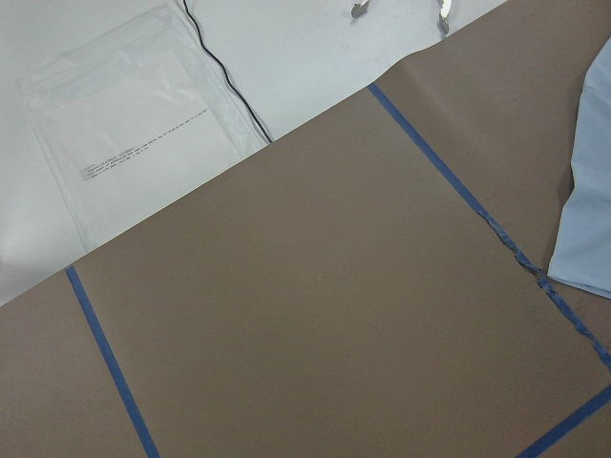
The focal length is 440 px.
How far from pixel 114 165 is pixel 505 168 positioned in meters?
0.52

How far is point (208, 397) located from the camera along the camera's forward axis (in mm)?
430

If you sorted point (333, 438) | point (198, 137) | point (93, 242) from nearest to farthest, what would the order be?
point (333, 438), point (93, 242), point (198, 137)

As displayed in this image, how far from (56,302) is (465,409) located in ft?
1.40

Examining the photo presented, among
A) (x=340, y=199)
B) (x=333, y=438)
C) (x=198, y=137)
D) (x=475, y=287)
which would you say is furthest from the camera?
(x=198, y=137)

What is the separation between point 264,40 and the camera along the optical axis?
69.5cm

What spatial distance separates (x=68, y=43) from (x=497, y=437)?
81.6 centimetres

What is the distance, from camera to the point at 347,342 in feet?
1.43

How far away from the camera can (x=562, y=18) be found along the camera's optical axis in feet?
1.78

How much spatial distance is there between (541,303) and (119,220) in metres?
0.53

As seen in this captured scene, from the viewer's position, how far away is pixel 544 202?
1.531 feet

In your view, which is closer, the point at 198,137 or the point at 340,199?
the point at 340,199

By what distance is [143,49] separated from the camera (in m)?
0.71

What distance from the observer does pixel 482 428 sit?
1.317ft

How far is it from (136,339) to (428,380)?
0.959 ft

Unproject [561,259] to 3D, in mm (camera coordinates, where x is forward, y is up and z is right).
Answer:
(445, -28, 257)

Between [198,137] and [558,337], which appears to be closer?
[558,337]

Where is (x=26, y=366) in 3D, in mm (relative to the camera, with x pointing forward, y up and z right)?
(452, -138, -286)

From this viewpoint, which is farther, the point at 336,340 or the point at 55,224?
the point at 55,224

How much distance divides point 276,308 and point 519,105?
358 mm

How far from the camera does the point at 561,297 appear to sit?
43.3 cm

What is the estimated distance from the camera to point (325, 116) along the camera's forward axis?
521 mm

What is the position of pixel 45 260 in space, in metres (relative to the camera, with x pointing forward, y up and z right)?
(0.602, -0.040, -0.354)
